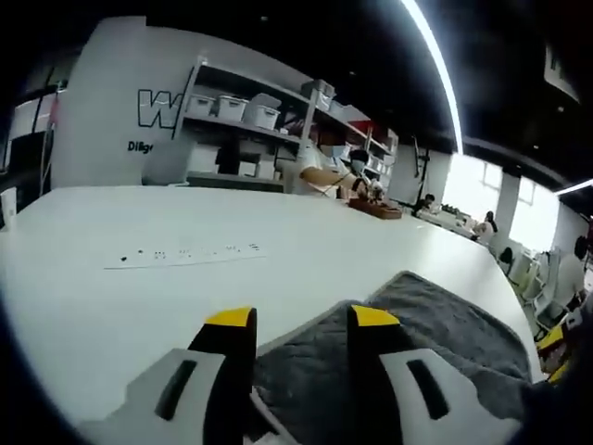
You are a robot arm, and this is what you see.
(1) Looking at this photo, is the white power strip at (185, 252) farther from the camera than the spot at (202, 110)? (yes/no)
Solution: No
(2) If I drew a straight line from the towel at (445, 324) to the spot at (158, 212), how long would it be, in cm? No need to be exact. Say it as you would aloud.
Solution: Sixty-one centimetres
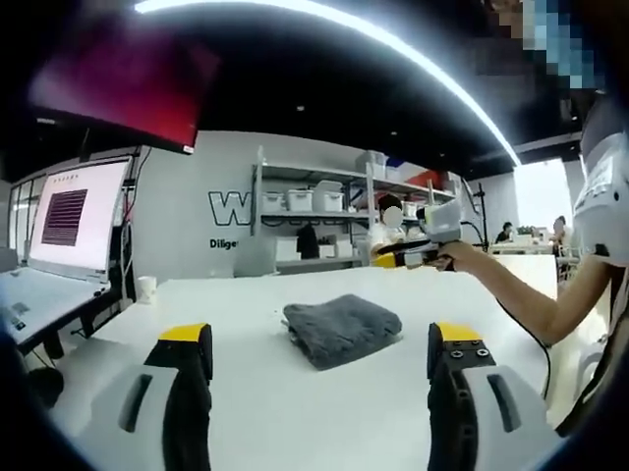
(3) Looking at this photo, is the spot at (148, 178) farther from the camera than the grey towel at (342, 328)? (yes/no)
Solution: Yes
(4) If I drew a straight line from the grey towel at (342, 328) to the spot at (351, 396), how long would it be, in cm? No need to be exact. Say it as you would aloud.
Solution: Fourteen centimetres
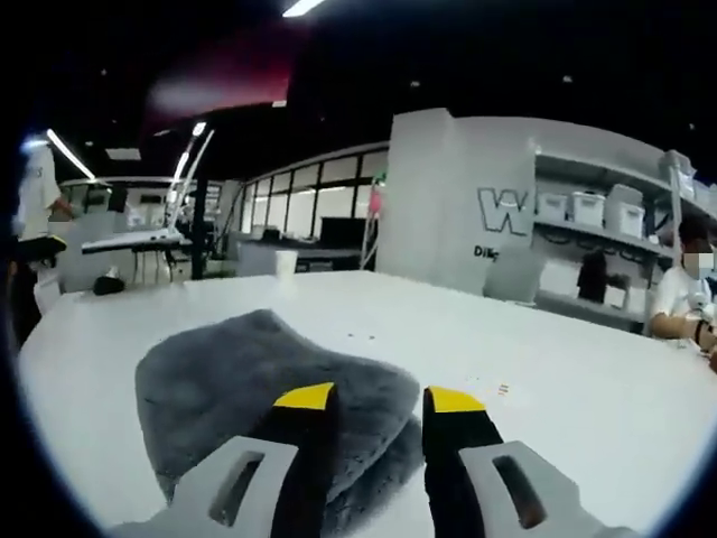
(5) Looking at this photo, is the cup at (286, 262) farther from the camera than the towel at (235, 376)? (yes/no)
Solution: Yes
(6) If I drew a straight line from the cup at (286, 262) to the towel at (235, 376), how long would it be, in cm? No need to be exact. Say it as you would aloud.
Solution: Sixty-two centimetres
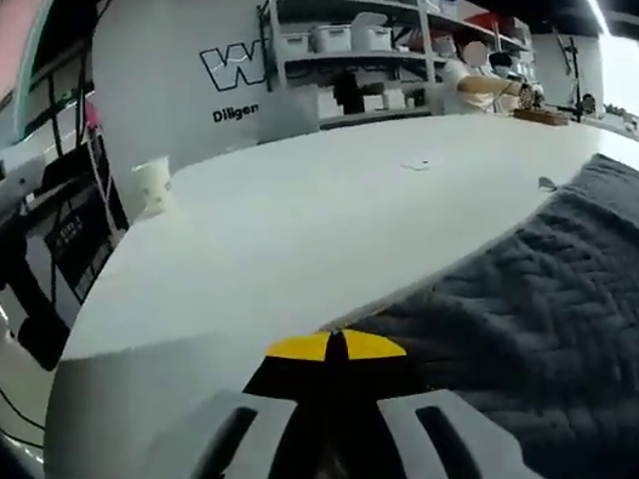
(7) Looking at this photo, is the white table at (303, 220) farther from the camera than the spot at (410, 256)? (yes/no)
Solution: Yes
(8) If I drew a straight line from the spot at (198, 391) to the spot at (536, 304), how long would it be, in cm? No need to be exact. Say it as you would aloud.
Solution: Nineteen centimetres
